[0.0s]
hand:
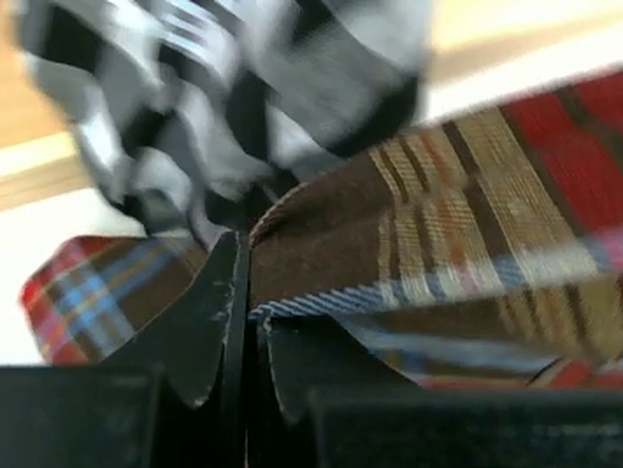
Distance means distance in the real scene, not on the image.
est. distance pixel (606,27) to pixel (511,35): 10 cm.
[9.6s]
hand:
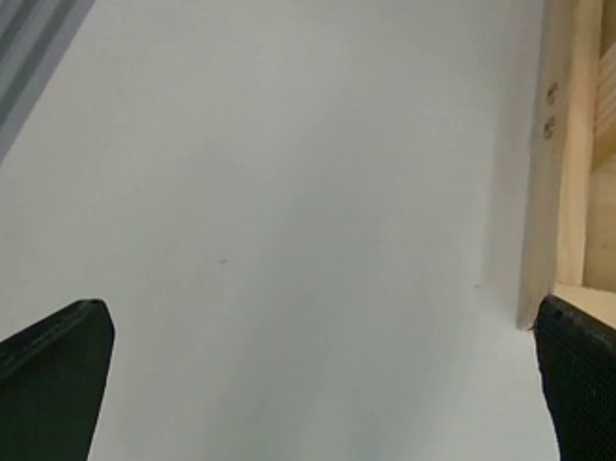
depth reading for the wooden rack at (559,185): 36 cm.
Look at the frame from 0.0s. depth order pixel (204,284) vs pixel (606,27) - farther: Pixel (606,27).
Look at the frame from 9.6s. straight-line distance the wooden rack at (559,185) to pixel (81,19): 29 cm.
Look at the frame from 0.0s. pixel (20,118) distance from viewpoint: 43 cm.
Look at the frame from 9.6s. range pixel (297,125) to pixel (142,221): 10 cm.
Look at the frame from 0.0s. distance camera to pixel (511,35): 46 cm.
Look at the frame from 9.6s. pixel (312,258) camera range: 39 cm.
